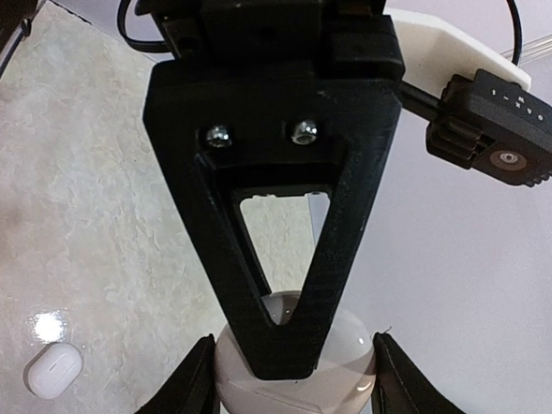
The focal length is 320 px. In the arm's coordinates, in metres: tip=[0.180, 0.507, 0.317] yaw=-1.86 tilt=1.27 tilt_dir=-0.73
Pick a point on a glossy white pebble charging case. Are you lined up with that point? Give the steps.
Glossy white pebble charging case: at (59, 364)
Going straight down, the gripper lands at: (294, 352)
Gap right in the image: about 0.003 m
Gap up in the image: about -0.022 m
Image right, in the arm's axes = (cos(yaw), sin(yaw)) = (cos(-1.86), sin(-1.86)) = (-0.285, -0.958)
Image up, in the arm's axes = (-sin(yaw), cos(yaw)) = (0.958, -0.285)
Move = gap right * image right + gap up * image up = 0.003 * (-0.285, -0.958) + (-0.022) * (0.958, -0.285) = (-0.022, 0.003) m
Goal = tip + move = (0.180, 0.507) + (-0.022, 0.003) = (0.158, 0.510) m
Length of the move = sqrt((-0.022)^2 + 0.003^2) = 0.022 m
Lined up (within 0.02 m)? 0.022 >= 0.02, so no
